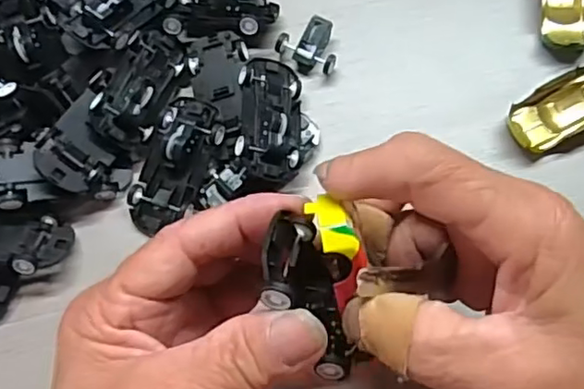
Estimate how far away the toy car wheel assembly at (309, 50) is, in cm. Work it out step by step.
Edges: (278, 56), (336, 56)
True size: about 3.0 cm
Apparent size = 336 - 278 = 58 px
Focal length: about 590 px
Distance = focal length * true size / apparent size = 590 * 3.0 / 58 = 30.5 cm
